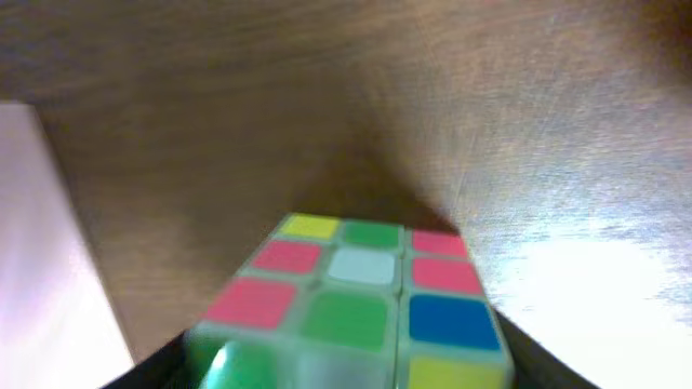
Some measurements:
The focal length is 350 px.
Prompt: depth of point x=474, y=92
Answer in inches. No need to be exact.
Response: Approximately 4 in

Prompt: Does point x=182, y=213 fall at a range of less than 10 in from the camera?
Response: Yep

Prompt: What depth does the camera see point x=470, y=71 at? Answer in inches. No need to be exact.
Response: Approximately 4 in

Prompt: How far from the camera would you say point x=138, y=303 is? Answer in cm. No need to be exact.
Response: Approximately 14 cm

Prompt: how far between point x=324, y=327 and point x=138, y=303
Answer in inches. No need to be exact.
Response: Approximately 4 in

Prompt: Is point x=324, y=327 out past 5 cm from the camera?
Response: Yep

